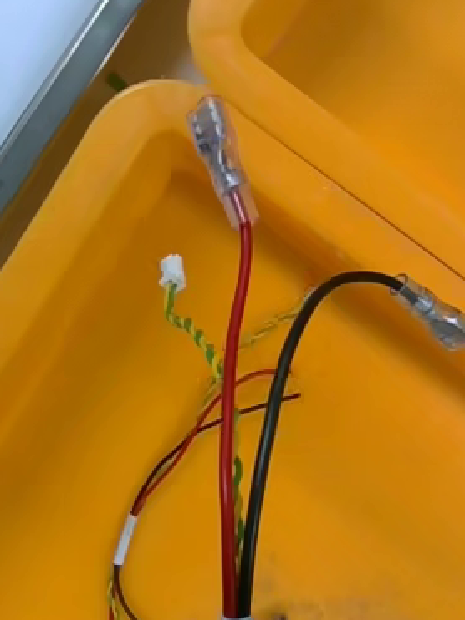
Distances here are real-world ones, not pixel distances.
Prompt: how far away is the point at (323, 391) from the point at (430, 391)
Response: about 0.045m

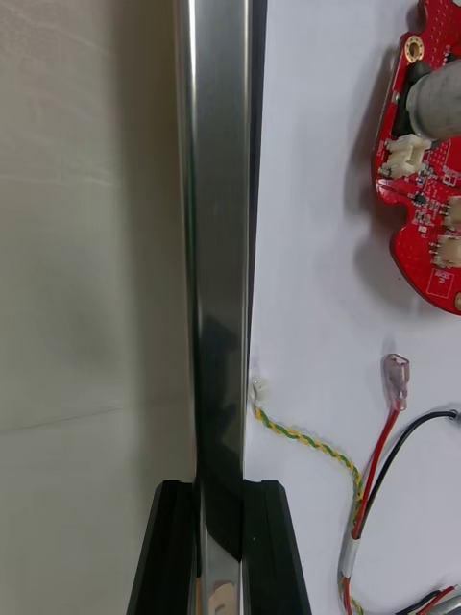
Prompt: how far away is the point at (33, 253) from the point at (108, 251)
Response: about 0.019m

